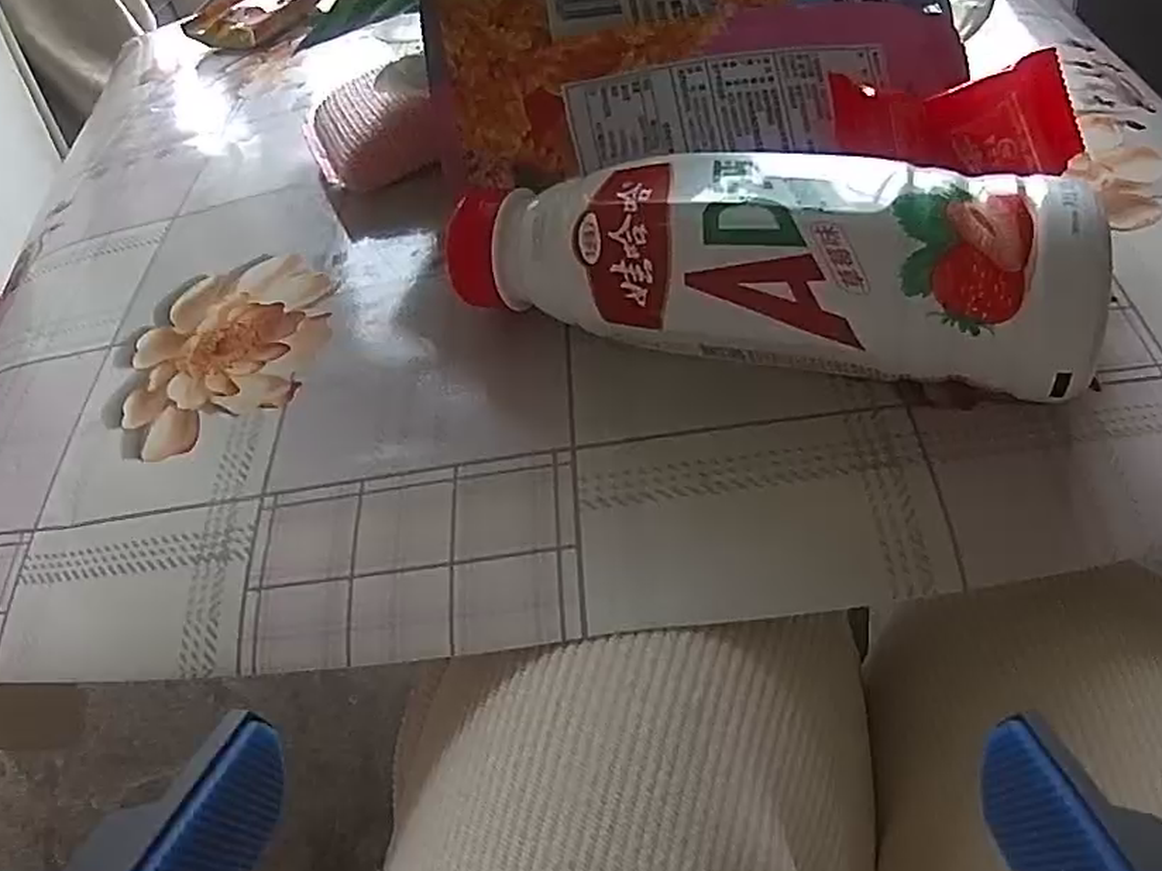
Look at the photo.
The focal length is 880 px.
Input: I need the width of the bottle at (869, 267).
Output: Approximately 4.4 centimetres.
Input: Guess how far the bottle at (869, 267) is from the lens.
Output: Approximately 15.9 centimetres.
